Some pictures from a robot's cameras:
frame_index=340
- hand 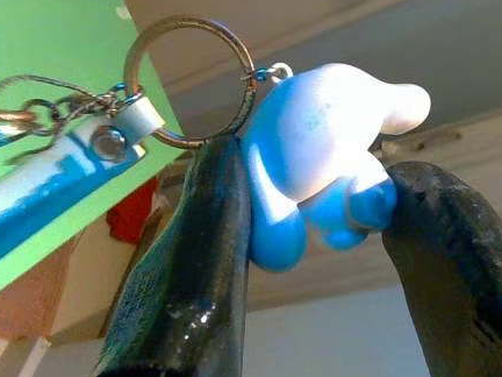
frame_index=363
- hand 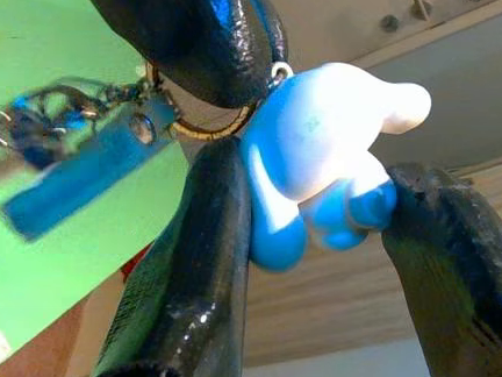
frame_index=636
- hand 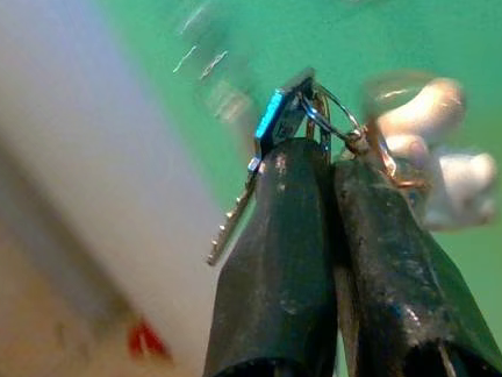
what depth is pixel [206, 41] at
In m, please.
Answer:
0.206
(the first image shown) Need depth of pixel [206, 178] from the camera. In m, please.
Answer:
0.083
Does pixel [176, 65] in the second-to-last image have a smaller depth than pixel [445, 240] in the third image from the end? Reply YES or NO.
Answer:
NO
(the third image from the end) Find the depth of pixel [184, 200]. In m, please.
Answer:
0.080
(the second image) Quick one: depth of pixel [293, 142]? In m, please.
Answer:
0.090
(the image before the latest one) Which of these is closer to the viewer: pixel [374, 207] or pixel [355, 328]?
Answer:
pixel [374, 207]
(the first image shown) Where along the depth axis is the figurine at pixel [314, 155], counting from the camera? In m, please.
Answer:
0.091
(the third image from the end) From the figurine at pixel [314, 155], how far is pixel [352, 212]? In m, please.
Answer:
0.013
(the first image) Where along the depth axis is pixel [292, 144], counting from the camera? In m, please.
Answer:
0.092
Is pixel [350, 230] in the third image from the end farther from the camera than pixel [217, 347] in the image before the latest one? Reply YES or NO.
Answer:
YES
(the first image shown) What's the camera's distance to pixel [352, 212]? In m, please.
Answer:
0.092
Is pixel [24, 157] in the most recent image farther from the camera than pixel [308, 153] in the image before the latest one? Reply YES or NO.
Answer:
YES
